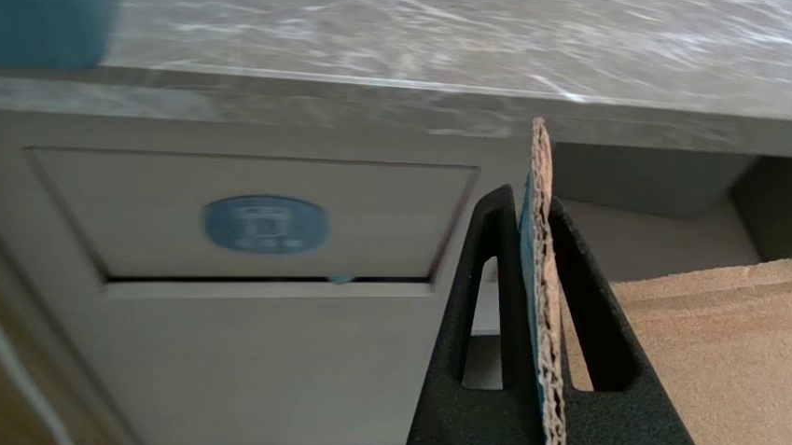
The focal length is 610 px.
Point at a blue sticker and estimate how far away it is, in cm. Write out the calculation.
Pixel: (261, 224)
Endpoints: (204, 224), (327, 224)
Size in pixels = 327 - 204 = 123 px
Real size: about 9.7 cm
Distance = focal length * real size / size in pixels = 610 * 9.7 / 123 = 48.1 cm
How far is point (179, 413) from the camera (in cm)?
80.2
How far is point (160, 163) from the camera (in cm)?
40.8
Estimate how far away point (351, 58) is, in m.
0.339
